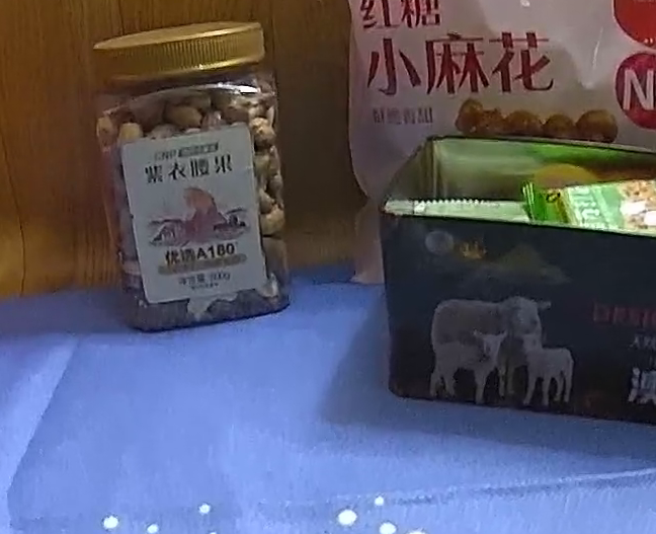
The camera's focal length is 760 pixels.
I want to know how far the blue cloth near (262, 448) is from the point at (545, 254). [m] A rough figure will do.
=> Looks like 0.13 meters.
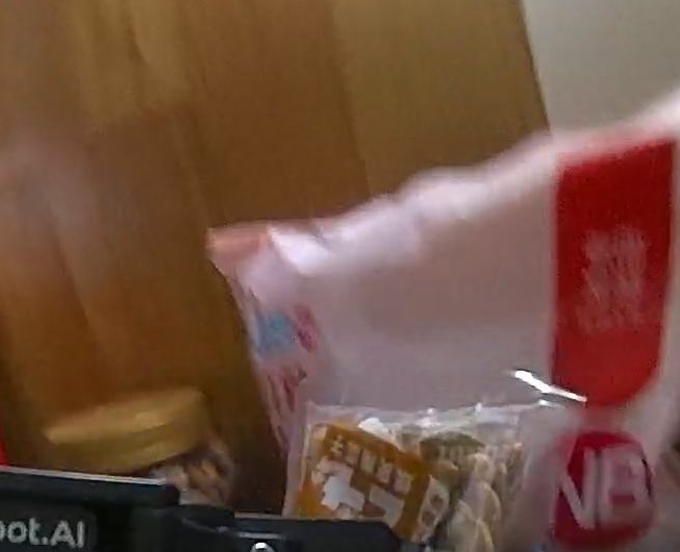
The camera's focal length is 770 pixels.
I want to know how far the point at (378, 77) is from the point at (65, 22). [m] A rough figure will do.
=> Looks like 0.23 meters.
